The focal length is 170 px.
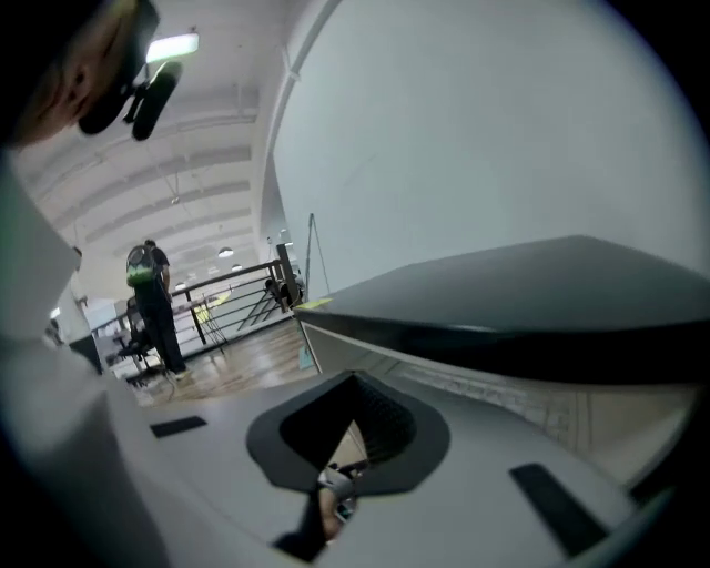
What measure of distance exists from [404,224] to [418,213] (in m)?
0.064

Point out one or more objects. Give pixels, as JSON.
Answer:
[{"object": "person", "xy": [151, 298]}]

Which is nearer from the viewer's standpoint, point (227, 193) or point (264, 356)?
point (264, 356)

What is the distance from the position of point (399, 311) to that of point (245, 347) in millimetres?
2157

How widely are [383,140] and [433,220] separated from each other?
0.329m

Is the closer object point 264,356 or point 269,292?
point 264,356

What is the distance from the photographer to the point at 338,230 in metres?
0.832

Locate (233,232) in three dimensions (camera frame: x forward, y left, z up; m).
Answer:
(4.901, 4.356, 1.854)

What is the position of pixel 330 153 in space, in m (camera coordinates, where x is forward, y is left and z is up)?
(0.699, 0.142, 0.655)

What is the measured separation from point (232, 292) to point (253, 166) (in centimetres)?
252.5

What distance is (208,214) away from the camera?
11.784ft

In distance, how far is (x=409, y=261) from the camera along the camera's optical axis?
531 millimetres

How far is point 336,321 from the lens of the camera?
15.5cm

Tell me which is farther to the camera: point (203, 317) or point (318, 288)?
point (203, 317)

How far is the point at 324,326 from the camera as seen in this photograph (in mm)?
183

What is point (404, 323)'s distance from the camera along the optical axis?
91 millimetres

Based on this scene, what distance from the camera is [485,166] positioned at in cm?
26.8

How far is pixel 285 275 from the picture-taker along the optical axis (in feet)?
8.708
